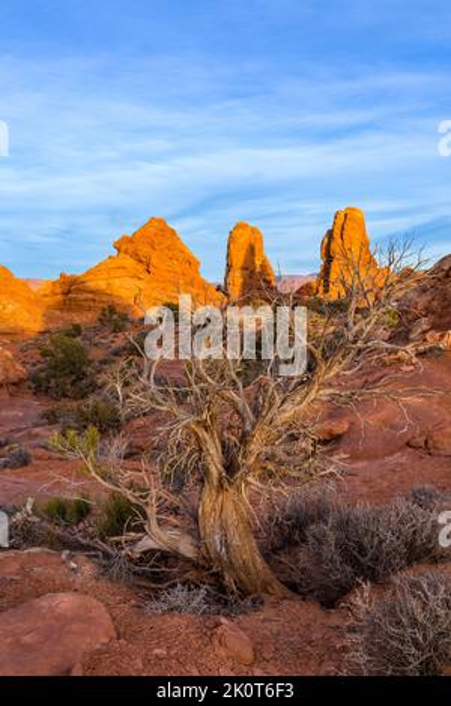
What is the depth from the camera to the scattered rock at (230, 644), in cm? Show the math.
Opposite edges: (212, 631), (254, 654)
Real size across the view ≈ 31.6 cm
Size in pixels = √((254 - 212)² + (654 - 631)²) = 48 px
Focal length ≈ 640 px
Distance from the camera = focal length · real size / size in pixels = 640 · 31.6 / 48 = 421.3 cm
